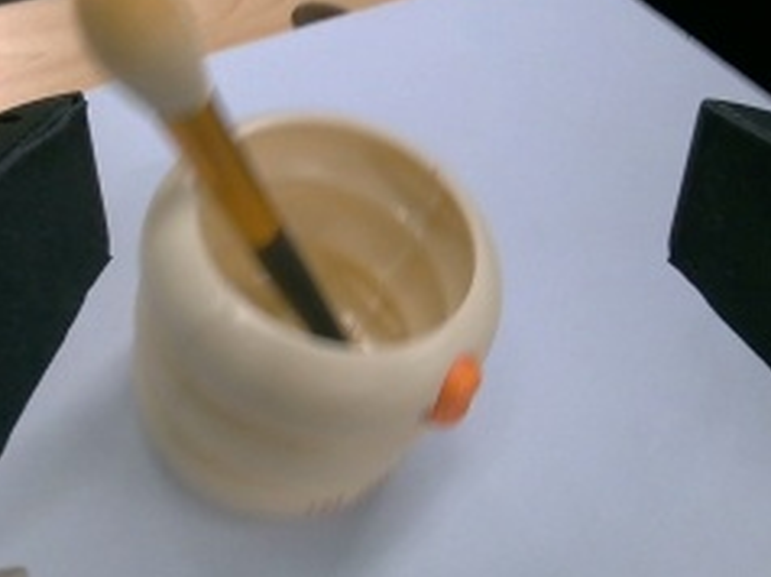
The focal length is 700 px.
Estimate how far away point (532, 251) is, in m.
0.342
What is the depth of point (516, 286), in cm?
32.3
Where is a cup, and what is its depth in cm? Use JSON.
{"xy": [286, 413], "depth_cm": 16.7}
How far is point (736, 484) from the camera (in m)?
0.286
